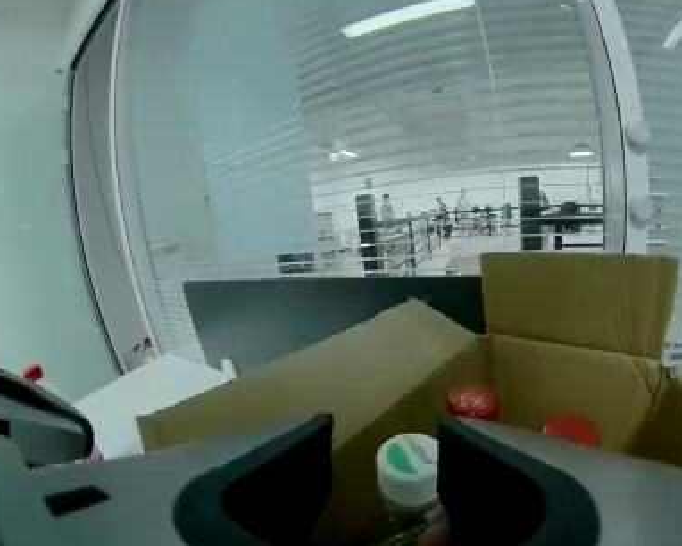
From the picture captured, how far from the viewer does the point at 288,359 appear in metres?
0.219

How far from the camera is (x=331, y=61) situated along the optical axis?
40.2cm

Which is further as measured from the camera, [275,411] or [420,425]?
[420,425]

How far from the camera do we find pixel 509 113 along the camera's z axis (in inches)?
11.54

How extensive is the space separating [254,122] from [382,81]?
283mm

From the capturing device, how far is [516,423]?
9.27 inches

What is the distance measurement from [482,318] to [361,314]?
181mm

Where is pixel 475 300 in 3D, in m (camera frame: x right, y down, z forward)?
(0.172, 0.035, 0.316)

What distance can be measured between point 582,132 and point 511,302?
0.881ft

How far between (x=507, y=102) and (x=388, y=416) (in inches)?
15.98

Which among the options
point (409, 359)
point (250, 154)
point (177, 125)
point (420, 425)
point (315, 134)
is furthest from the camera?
point (177, 125)

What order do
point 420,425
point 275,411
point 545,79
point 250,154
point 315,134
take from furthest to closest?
point 250,154
point 315,134
point 545,79
point 420,425
point 275,411

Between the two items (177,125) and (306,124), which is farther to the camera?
(177,125)

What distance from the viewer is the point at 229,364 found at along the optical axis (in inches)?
24.52

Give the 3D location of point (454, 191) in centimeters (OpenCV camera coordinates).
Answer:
(16.3, -12.1, 36.2)

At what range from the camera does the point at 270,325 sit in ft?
1.705

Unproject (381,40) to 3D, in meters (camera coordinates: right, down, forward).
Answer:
(0.053, -0.372, 0.350)

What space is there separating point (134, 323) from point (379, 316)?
2.165 m

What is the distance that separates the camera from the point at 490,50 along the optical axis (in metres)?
0.279

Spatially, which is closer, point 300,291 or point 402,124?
point 402,124

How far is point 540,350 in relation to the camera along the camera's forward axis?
206 millimetres

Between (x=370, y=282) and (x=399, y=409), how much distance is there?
0.227 meters

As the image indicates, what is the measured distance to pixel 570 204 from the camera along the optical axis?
281 millimetres
